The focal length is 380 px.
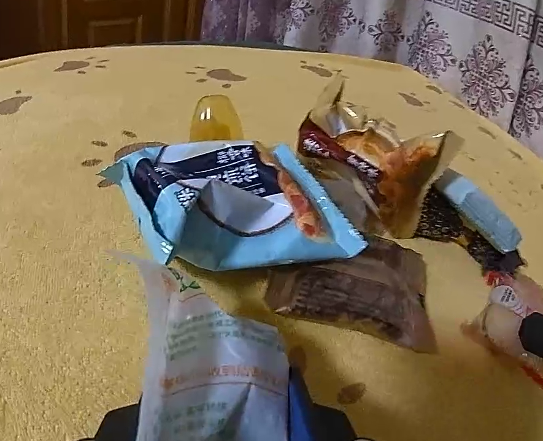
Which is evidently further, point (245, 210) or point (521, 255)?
point (521, 255)

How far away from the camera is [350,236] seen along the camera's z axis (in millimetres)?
168

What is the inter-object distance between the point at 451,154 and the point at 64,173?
22.2cm

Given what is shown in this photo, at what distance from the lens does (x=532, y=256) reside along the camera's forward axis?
0.843ft

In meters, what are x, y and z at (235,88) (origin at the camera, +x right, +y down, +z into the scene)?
(-0.033, -0.133, 0.363)

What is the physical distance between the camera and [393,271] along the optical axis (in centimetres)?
17.4

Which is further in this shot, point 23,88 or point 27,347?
point 23,88

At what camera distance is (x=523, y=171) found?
40.6 centimetres

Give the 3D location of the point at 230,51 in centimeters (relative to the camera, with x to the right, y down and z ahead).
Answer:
(-4.9, -23.2, 47.8)

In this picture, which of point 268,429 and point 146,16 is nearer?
point 268,429

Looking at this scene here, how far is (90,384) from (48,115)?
0.247m

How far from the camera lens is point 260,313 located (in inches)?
6.25

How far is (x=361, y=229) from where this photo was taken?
0.212 meters

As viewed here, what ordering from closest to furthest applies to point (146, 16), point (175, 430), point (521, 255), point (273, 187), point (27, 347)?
point (175, 430) → point (27, 347) → point (273, 187) → point (521, 255) → point (146, 16)

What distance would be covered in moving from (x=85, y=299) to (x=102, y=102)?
216 millimetres

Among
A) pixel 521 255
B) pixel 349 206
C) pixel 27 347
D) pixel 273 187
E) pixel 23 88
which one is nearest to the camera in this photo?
pixel 27 347

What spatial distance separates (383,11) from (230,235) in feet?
2.211

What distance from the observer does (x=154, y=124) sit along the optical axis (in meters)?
0.277

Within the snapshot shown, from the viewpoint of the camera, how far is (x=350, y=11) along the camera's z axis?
0.768 m

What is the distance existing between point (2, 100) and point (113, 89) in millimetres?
115

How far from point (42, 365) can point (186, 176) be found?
0.097m

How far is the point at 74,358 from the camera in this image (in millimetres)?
123

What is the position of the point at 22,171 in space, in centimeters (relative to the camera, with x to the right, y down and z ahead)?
(-15.8, -3.8, 20.5)
